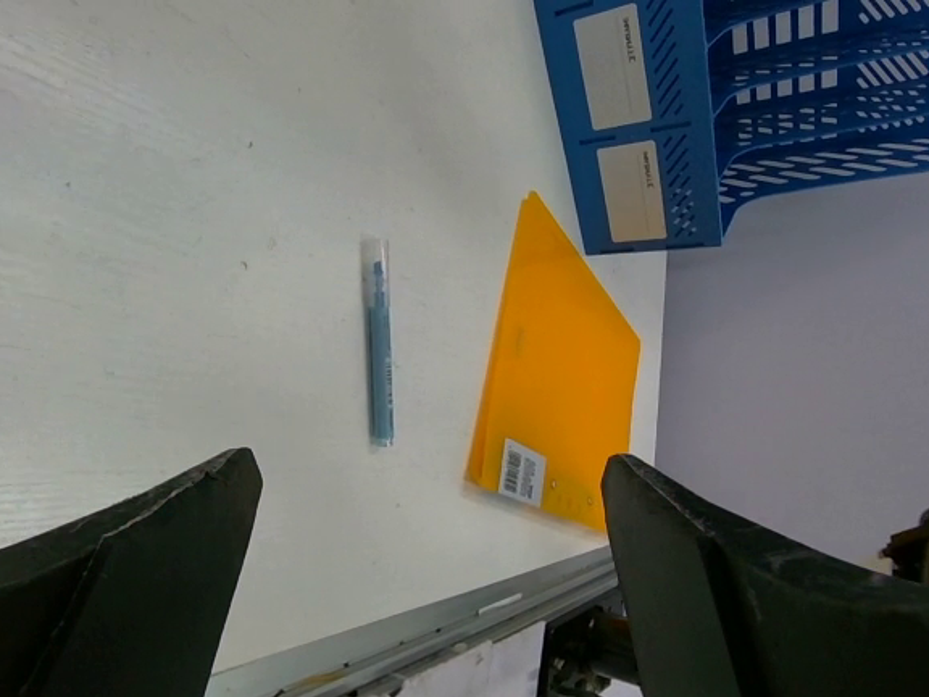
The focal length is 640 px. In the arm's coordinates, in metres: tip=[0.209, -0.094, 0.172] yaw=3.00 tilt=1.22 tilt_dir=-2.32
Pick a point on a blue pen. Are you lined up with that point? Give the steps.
Blue pen: at (378, 339)
Going straight down, the gripper lands at: (84, 435)
Error right in the image ~ 0.159 m
Error up in the image ~ 0.046 m
Image right, in the arm's axes = (cos(yaw), sin(yaw)) = (cos(3.00), sin(3.00)) = (-0.990, 0.141)
Image up, in the arm's axes = (-sin(yaw), cos(yaw)) = (-0.141, -0.990)
Move = error right * image right + error up * image up = 0.159 * (-0.990, 0.141) + 0.046 * (-0.141, -0.990) = (-0.164, -0.023) m
Goal = tip + move = (0.209, -0.094) + (-0.164, -0.023) = (0.045, -0.117) m
Distance to move = sqrt((-0.164)**2 + (-0.023)**2) = 0.166 m
Lined up (within 0.02 m)? 0.166 >= 0.02, so no
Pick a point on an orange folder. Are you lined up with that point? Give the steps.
Orange folder: at (560, 371)
Going straight down, the gripper lands at: (84, 435)
Error right in the image ~ 0.409 m
Error up in the image ~ 0.033 m
Image right, in the arm's axes = (cos(yaw), sin(yaw)) = (cos(3.00), sin(3.00)) = (-0.990, 0.141)
Image up, in the arm's axes = (-sin(yaw), cos(yaw)) = (-0.141, -0.990)
Move = error right * image right + error up * image up = 0.409 * (-0.990, 0.141) + 0.033 * (-0.141, -0.990) = (-0.410, 0.025) m
Goal = tip + move = (0.209, -0.094) + (-0.410, 0.025) = (-0.201, -0.069) m
Distance to move = sqrt((-0.410)**2 + 0.025**2) = 0.411 m
Lined up (within 0.02 m)? 0.411 >= 0.02, so no
